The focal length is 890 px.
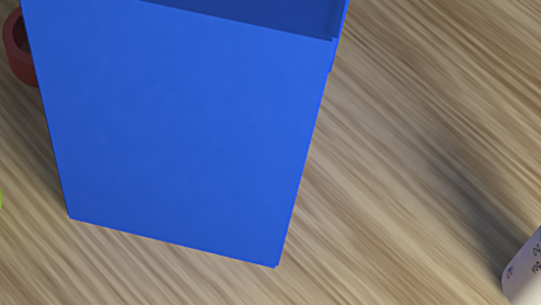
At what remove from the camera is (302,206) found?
3.310 feet

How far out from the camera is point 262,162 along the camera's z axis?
784mm

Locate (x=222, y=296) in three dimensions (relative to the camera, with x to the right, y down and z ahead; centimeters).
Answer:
(-5.1, 15.3, 94.4)

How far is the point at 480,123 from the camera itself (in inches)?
42.89

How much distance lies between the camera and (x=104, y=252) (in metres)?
0.96

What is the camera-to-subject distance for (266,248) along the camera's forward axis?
92.9 centimetres

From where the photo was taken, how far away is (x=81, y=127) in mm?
798

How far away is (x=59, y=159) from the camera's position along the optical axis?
85.9 cm

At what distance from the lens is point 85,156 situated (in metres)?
0.84

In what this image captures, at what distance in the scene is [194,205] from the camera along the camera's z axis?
2.892ft
